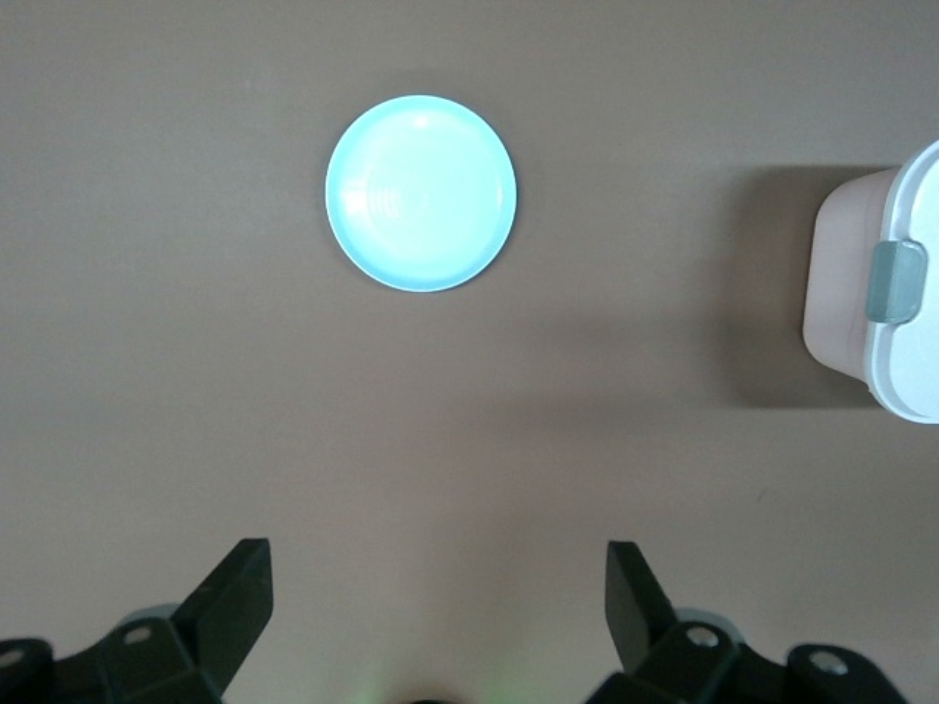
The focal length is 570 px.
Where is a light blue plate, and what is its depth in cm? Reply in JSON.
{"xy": [421, 197], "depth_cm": 56.4}
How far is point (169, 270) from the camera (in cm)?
57.2
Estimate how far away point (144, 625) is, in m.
0.106
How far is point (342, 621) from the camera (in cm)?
65.3
